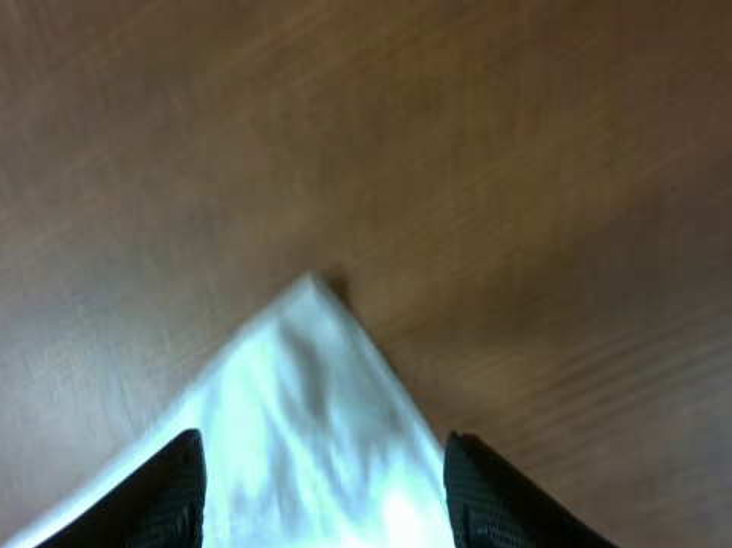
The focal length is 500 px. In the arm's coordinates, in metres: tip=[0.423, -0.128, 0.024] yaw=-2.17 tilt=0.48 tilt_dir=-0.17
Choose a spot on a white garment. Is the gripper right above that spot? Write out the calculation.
White garment: at (326, 452)
Going straight down, the gripper lands at: (363, 410)
Gap right in the image: about -0.010 m
Gap up in the image: about -0.012 m
Image right, in the arm's axes = (cos(yaw), sin(yaw)) = (cos(-2.17), sin(-2.17)) = (-0.564, -0.826)
Image up, in the arm's axes = (-sin(yaw), cos(yaw)) = (0.826, -0.564)
Move = gap right * image right + gap up * image up = -0.010 * (-0.564, -0.826) + (-0.012) * (0.826, -0.564) = (-0.004, 0.015) m
Target = tip + move = (0.423, -0.128) + (-0.004, 0.015) = (0.419, -0.113) m
Length of the move = sqrt((-0.004)^2 + 0.015^2) = 0.016 m
Lined up (within 0.02 m)? 0.016 < 0.02, so yes
